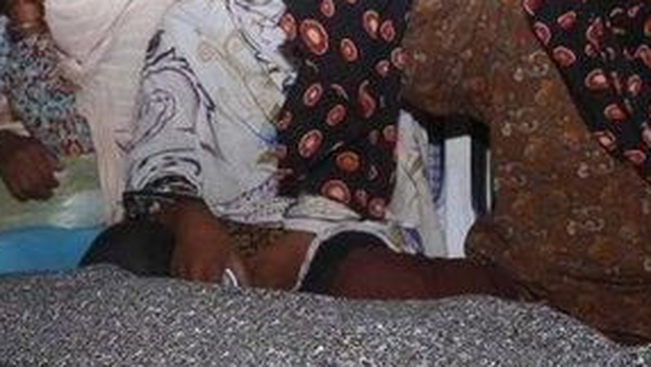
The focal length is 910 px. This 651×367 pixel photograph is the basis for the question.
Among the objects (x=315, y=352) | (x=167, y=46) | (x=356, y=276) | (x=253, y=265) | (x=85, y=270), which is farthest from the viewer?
(x=167, y=46)

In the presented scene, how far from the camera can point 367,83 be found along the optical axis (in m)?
2.25

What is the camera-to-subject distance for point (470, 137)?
8.26 feet

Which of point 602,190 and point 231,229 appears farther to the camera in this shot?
point 231,229

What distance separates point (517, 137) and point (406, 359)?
3.95 feet

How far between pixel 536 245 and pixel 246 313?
108 cm

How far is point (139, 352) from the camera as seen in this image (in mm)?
1140

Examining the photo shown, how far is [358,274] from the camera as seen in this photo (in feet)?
6.30

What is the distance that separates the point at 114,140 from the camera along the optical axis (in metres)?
2.84

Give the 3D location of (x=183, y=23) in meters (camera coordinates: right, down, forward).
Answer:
(-0.42, -0.47, 2.67)

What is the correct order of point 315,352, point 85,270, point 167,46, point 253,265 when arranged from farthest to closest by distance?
point 167,46 > point 253,265 > point 85,270 > point 315,352

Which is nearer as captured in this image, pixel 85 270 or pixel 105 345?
pixel 105 345

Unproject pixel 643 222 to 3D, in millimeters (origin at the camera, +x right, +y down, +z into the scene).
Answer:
(679, 82, 1980)

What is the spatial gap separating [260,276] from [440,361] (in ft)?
4.14

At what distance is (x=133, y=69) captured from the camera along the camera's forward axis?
2.89m

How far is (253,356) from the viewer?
3.52ft

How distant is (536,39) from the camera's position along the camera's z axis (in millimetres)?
2078

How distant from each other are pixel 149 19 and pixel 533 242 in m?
1.47

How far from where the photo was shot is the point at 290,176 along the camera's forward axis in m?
2.45

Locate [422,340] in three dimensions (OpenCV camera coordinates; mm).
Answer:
(109, 177, 1042)

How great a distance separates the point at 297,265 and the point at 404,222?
1.18 feet

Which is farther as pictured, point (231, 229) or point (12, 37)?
point (12, 37)

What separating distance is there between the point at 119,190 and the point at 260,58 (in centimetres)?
62
